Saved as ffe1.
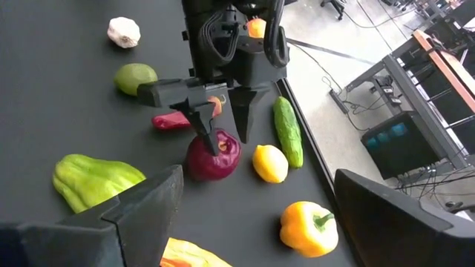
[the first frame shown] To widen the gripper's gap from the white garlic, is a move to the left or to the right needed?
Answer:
Right.
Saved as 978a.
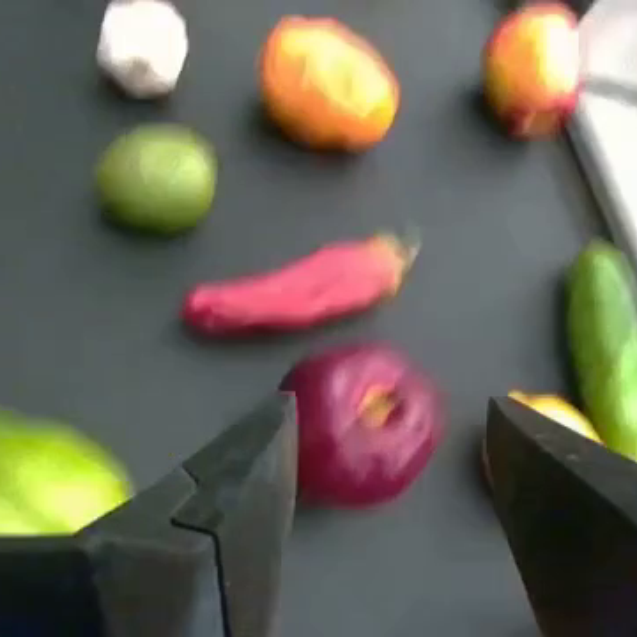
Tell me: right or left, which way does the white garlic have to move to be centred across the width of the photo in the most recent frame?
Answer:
Right.
